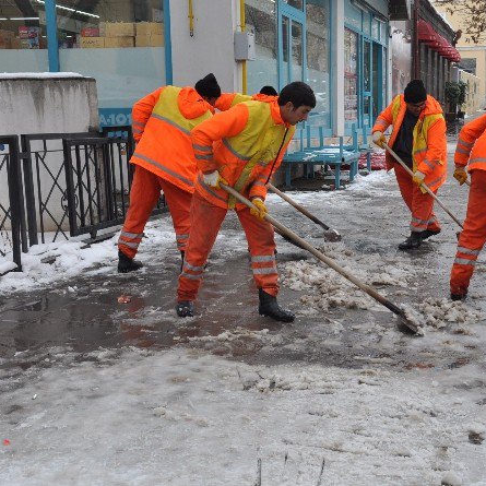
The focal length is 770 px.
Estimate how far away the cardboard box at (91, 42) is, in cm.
1100.0
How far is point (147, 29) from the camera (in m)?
10.84
